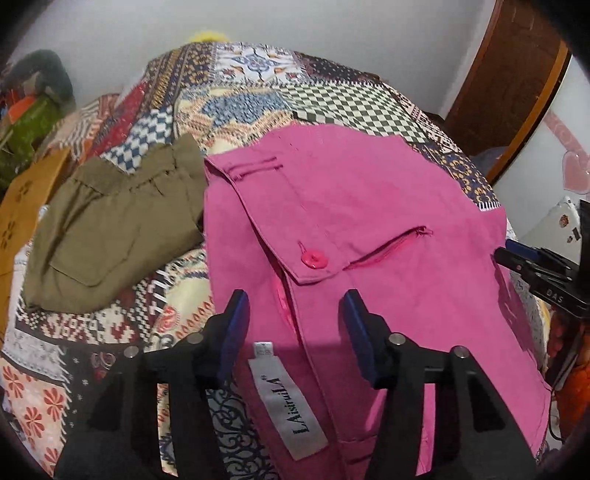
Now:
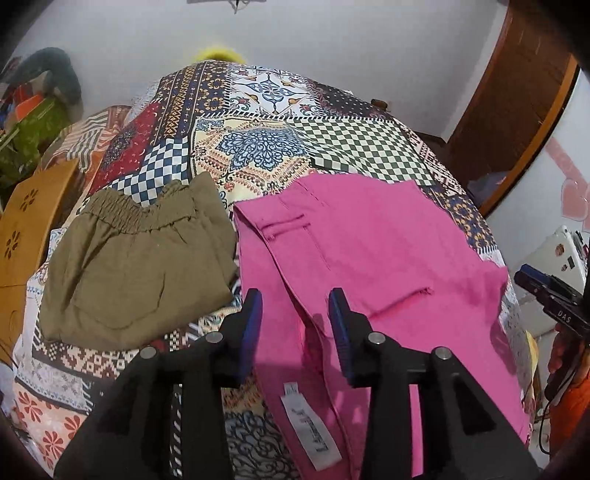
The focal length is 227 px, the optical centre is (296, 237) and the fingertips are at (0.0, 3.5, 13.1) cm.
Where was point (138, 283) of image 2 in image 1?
[114, 237]
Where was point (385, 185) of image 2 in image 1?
[373, 136]
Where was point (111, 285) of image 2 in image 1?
[88, 244]
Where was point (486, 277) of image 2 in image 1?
[489, 224]
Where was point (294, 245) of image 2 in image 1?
[264, 186]
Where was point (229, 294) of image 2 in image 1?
[197, 231]
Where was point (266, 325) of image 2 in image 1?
[235, 274]
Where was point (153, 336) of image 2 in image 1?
[122, 286]
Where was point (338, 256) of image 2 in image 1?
[316, 198]
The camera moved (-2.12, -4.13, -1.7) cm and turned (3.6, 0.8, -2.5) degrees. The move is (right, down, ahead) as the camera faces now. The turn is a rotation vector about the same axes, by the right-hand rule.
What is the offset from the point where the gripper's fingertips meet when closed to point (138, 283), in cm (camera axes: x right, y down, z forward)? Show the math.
Same point in image 1: (114, 237)
Lens distortion: too large to triangulate
Depth ≈ 17.7 cm
Right of the camera ≈ -15.1 cm
Down from the camera ≈ 4.4 cm
Offset = (right, down, depth) - fingertips = (-15.1, 4.4, 17.7) - (0.0, 3.5, 13.1) = (-15.1, 0.9, 4.6) cm
Between the fingers? no
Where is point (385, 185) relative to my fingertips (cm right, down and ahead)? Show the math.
Same point in image 1: (373, 136)
Lens distortion: too large to triangulate
Depth ≈ 31.7 cm
Right of the camera ≈ 13.5 cm
Down from the camera ≈ -7.9 cm
Offset = (right, down, depth) - fingertips = (13.5, -7.9, 31.7) - (0.0, 3.5, 13.1) = (13.5, -11.4, 18.6) cm
Between the fingers? no
